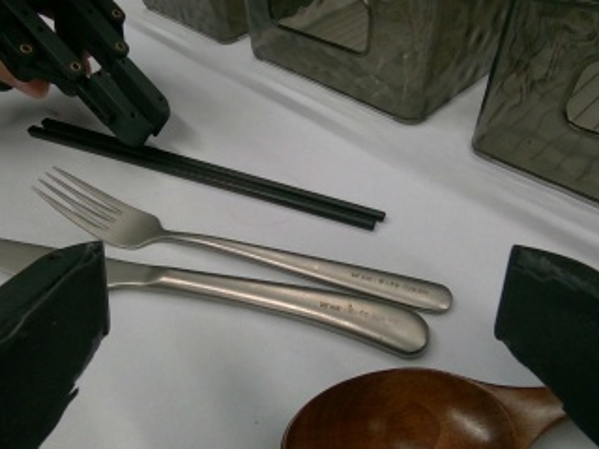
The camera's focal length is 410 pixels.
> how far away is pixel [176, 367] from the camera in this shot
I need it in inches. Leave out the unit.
5.8
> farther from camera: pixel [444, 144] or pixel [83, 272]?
pixel [444, 144]
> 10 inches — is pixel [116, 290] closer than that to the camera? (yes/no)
Yes.
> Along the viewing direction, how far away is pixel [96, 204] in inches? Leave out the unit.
8.2
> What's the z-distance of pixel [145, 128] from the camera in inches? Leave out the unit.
8.4
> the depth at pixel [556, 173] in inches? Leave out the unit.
7.4
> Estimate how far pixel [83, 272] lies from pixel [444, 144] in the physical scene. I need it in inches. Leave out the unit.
7.7
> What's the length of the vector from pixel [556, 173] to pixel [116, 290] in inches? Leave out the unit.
7.8
